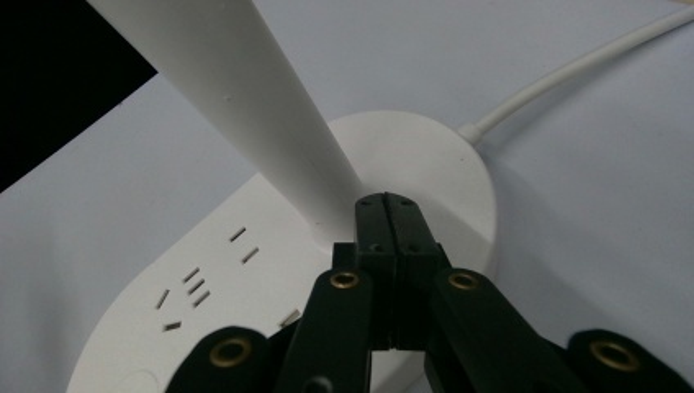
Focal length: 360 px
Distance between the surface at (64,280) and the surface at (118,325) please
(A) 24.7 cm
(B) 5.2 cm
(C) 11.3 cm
(C) 11.3 cm
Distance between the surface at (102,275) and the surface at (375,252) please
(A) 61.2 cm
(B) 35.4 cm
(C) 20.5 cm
(C) 20.5 cm
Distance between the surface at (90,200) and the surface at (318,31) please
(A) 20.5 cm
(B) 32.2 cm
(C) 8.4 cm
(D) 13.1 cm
(A) 20.5 cm
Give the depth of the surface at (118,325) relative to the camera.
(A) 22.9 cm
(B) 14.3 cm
(B) 14.3 cm
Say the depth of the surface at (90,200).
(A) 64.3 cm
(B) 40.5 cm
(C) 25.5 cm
(C) 25.5 cm
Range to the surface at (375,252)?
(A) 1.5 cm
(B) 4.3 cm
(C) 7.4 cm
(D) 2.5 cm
(C) 7.4 cm
